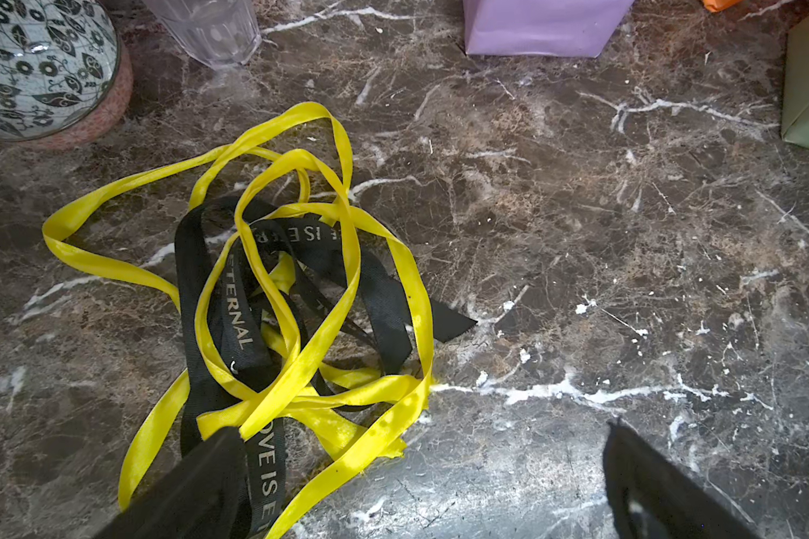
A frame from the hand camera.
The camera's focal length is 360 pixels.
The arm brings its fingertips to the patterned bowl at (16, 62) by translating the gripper 12 inches to the left, 3 inches up and 9 inches forward.
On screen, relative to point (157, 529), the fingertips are higher.
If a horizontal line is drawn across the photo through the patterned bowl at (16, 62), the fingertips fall below it.
